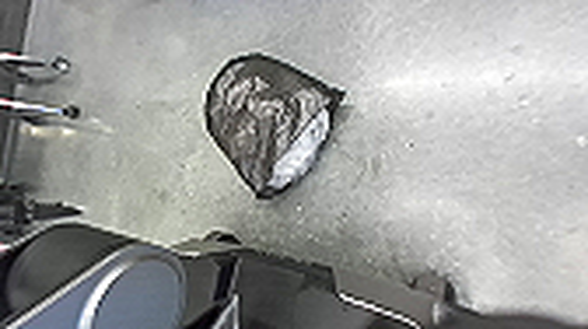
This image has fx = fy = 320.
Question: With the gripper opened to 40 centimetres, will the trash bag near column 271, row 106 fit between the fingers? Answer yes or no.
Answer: yes

